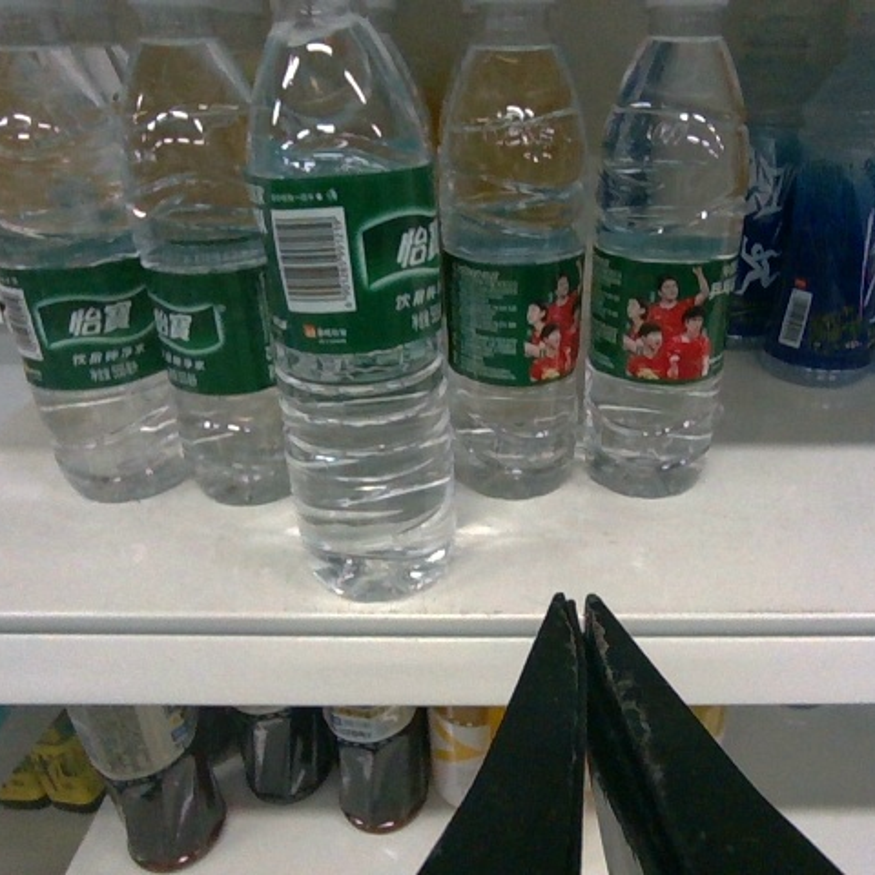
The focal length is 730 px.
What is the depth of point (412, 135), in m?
0.217
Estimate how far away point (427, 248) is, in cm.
23.1
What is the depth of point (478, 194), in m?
0.287
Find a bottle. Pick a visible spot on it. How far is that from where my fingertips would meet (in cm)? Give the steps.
Where the fingertips would meet: pixel (568, 618), depth: about 10.1 cm
Bottle: pixel (669, 195), depth: about 28.7 cm
Ahead = object depth - fingertip depth = 28.7 - 10.1 = 18.6 cm
Right of the fingertips: about 5.7 cm
Down from the fingertips: about -12.6 cm
Total distance = sqrt(ahead^2 + right^2 + down^2) = sqrt(18.6^2 + 5.7^2 + (-12.6)^2) = 23.2 cm
